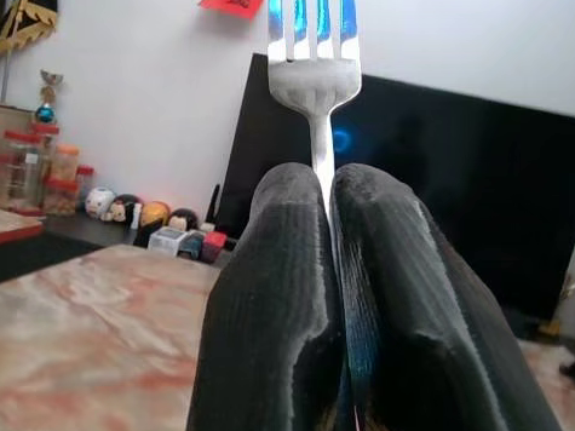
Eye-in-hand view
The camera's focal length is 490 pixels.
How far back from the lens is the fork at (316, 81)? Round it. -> Roughly 12 centimetres
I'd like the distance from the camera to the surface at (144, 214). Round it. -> Roughly 169 centimetres
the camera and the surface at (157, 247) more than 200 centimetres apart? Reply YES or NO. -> NO
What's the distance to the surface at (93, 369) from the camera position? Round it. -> Roughly 41 centimetres
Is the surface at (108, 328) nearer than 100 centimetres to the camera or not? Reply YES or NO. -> YES
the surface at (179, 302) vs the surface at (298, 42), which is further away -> The surface at (179, 302)
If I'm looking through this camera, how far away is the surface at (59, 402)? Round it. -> Roughly 35 centimetres
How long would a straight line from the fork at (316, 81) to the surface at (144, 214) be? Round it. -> Roughly 166 centimetres
